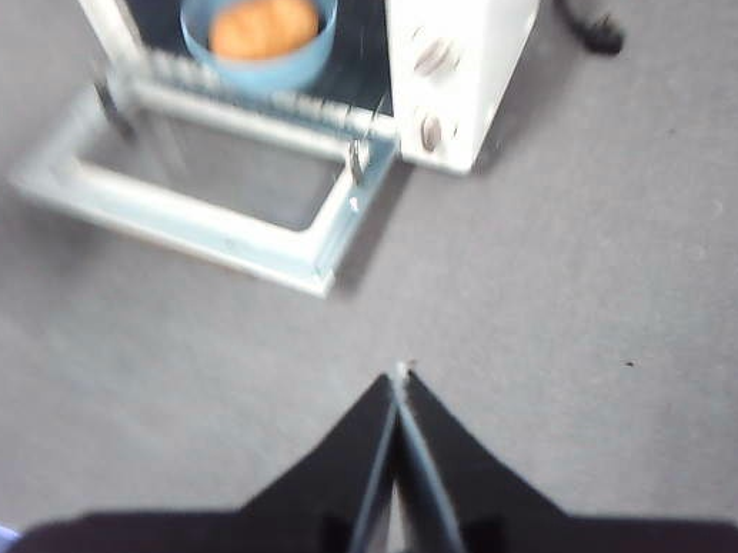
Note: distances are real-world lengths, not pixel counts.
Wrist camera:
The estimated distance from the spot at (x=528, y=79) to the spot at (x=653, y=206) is 18.7 cm.
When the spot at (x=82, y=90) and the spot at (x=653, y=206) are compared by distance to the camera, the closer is the spot at (x=653, y=206).
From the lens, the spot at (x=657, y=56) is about 64.7 cm away.
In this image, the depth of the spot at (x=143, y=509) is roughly 46.7 cm.
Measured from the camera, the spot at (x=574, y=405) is 47.5 cm away.
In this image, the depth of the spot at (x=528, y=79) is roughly 64.5 cm.
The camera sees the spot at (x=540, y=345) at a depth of 50.0 cm.
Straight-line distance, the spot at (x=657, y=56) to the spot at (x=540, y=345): 35.6 cm.
